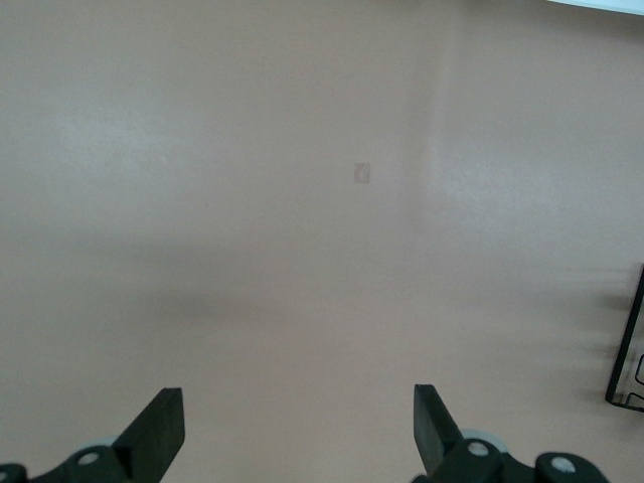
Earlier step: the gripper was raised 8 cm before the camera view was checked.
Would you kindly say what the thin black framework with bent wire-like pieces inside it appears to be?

It appears to be part of a black wire rack or basket, though only its edge is in view.

What's the camera's distance to the spot at pixel [531, 130]? A rough figure will do. Write numbers in words.

Fifty-seven centimetres

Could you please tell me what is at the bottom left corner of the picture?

A dark gripper finger

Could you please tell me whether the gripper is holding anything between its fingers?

No, nothing.

Let me check the distance from the spot at pixel [42, 366] to the point near [625, 353]. A rough figure will do. Write numbers in words.

Ninety centimetres

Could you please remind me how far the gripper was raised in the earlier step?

8 cm

